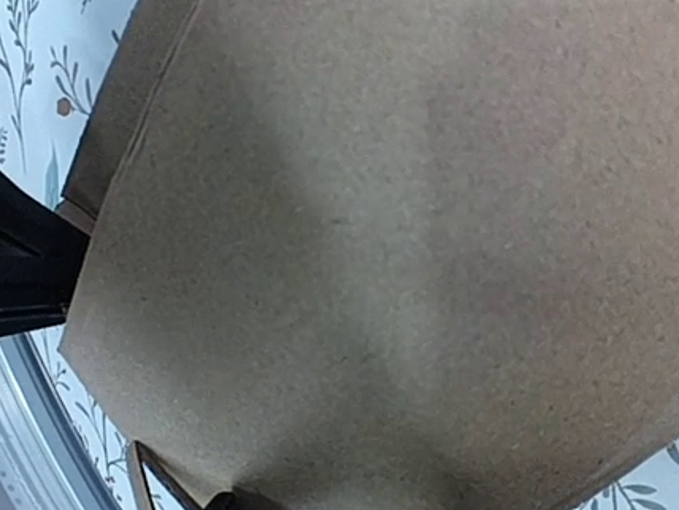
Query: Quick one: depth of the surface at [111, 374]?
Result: Approximately 107 millimeters
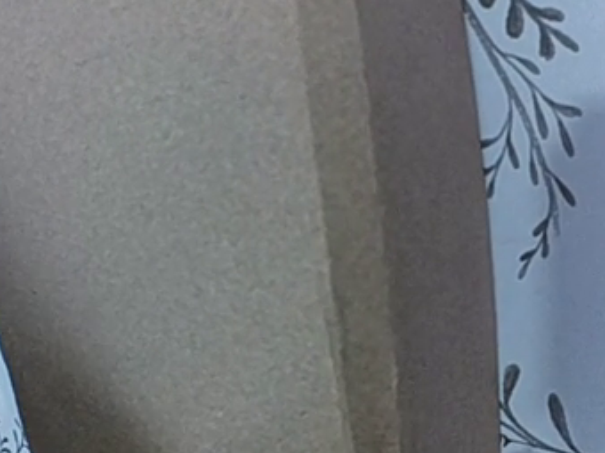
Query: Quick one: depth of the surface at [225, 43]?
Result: Approximately 67 millimeters
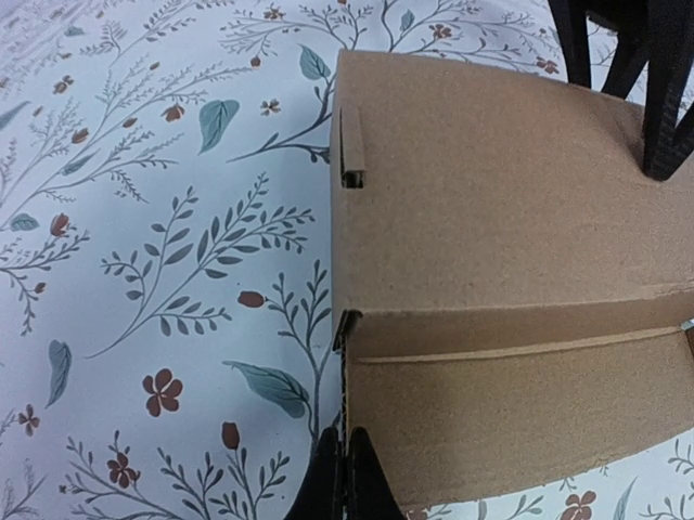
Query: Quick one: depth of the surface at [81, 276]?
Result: Approximately 128 millimeters
